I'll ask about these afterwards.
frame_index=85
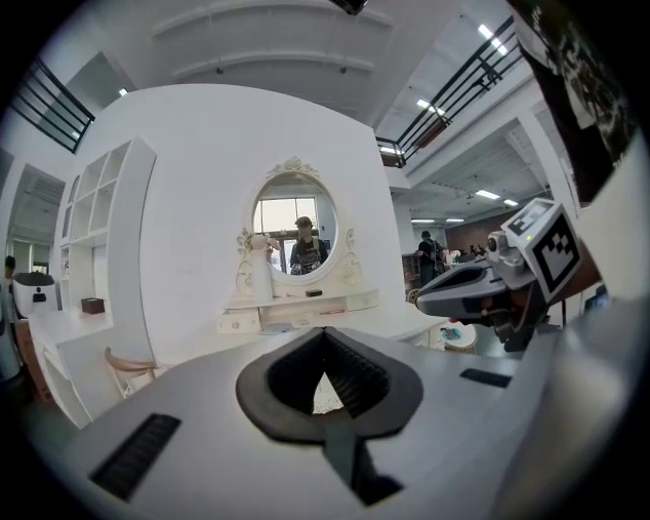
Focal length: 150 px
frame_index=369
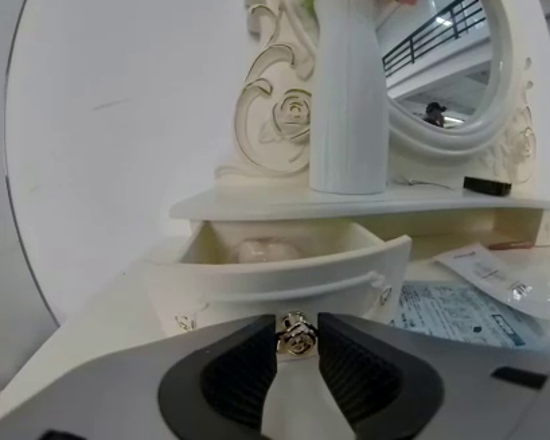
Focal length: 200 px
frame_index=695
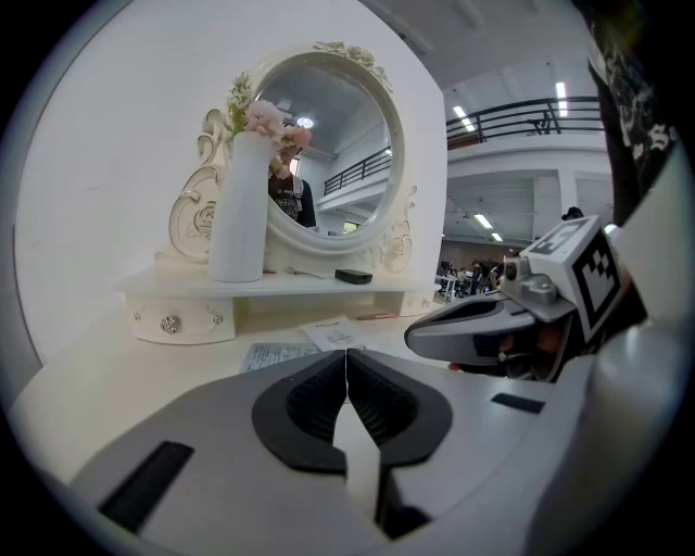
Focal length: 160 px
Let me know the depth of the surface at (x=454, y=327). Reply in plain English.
Around 113 mm.

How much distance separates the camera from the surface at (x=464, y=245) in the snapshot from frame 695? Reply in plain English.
About 5143 mm from the camera.

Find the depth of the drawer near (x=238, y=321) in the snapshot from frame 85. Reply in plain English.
It's roughly 508 mm from the lens.

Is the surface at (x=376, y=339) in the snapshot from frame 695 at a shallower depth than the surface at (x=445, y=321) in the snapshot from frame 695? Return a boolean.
False

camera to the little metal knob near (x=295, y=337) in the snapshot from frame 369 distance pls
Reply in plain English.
Close to 102 mm.

